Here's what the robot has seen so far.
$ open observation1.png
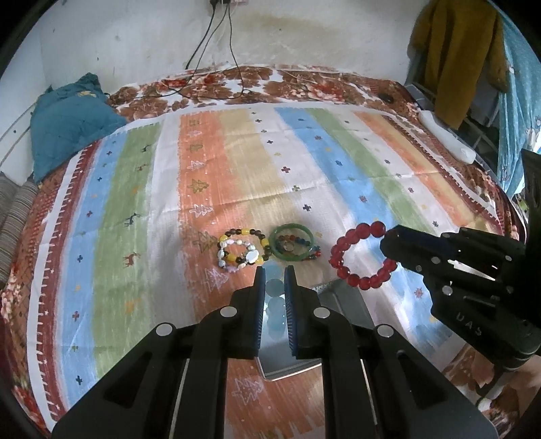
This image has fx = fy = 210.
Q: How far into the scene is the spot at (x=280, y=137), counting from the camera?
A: approx. 51.7 centimeters
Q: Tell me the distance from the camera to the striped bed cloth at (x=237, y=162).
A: approx. 44.1 centimeters
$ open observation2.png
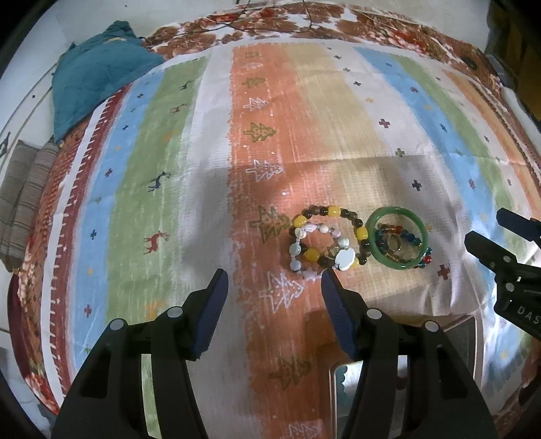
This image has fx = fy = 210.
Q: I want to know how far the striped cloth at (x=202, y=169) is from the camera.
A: approx. 24.1 centimeters
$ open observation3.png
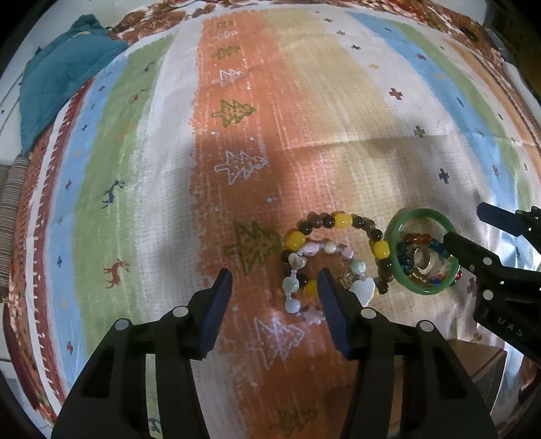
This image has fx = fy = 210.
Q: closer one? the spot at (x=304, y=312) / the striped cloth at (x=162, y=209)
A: the spot at (x=304, y=312)
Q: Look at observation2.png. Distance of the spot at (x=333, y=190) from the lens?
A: approx. 22.3 centimeters
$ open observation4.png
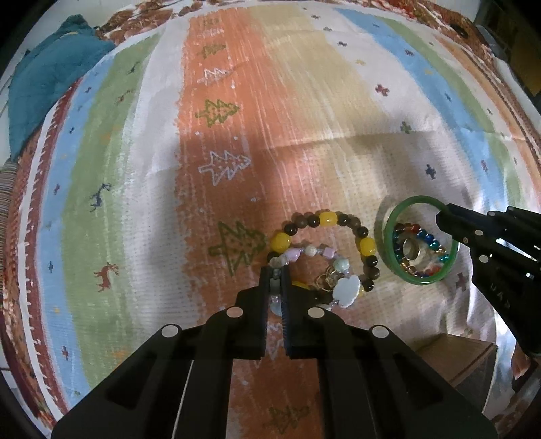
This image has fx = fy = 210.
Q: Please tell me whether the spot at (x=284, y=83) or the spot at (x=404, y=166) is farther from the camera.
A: the spot at (x=284, y=83)
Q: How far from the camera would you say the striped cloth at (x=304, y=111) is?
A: approx. 17.6 centimeters
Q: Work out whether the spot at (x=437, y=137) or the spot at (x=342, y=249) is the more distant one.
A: the spot at (x=437, y=137)
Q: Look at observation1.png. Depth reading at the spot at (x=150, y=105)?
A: approx. 58.4 centimeters
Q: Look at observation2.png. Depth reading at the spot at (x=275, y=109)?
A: approx. 27.6 centimeters
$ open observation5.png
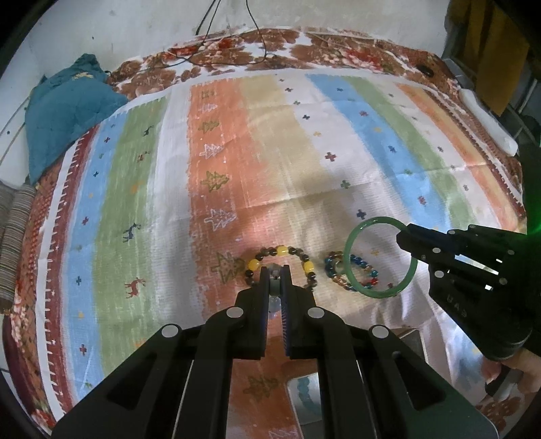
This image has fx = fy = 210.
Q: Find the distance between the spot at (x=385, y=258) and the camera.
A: approx. 24.7 centimeters
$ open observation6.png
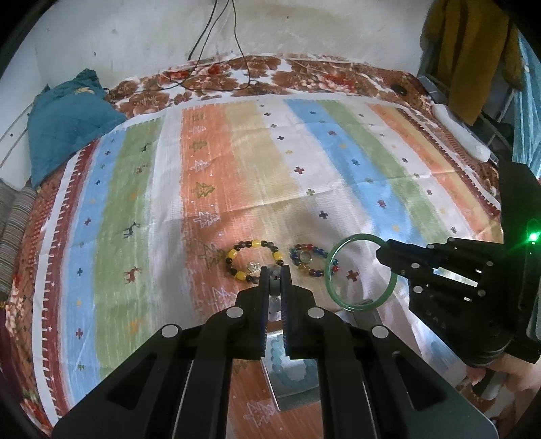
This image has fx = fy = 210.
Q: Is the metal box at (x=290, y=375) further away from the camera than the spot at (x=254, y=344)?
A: yes
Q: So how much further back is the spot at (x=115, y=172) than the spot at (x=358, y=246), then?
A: approx. 5.3 centimeters
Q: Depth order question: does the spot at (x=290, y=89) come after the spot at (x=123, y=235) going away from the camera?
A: yes
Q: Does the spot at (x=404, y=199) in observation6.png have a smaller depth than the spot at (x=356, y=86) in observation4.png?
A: no
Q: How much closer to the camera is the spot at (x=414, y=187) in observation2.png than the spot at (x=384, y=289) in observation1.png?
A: 7.2 centimeters
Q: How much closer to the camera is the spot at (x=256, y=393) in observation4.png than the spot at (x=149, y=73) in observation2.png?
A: 26.3 centimeters
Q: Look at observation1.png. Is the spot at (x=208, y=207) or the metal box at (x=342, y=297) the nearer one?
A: the metal box at (x=342, y=297)
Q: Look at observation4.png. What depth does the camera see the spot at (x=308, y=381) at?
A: approx. 12.0 centimeters
